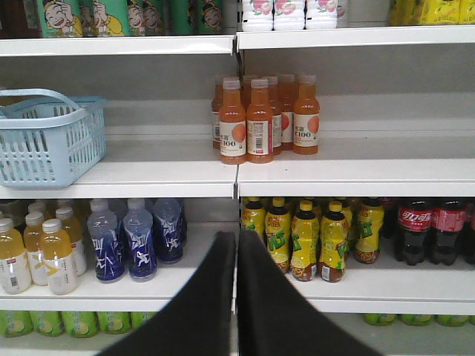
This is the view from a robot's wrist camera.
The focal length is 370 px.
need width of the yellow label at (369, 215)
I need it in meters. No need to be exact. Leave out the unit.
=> 0.05
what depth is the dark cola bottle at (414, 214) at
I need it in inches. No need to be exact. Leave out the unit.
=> 36
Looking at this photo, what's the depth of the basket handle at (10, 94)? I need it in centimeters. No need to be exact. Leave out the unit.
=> 71
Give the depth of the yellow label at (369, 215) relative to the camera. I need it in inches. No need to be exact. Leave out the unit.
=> 37
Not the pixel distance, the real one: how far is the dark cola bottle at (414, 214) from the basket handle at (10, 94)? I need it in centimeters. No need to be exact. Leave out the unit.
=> 94
